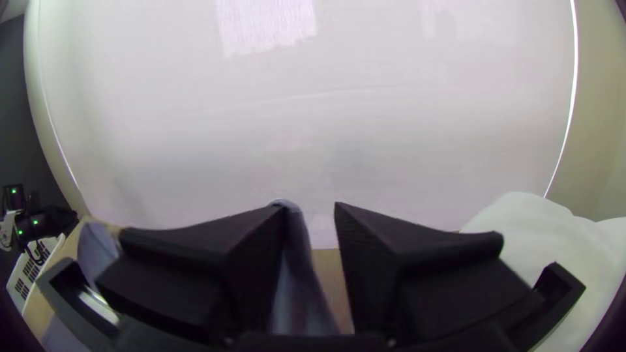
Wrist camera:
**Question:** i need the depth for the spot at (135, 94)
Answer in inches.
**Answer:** ~14.1 in

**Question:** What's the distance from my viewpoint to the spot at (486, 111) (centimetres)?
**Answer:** ~32.6 cm

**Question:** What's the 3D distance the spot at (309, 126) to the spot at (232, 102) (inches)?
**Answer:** ~5.4 in

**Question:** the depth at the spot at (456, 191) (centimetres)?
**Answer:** ~40.4 cm

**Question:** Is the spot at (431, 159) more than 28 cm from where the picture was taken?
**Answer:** yes

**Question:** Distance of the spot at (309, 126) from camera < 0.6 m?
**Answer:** yes

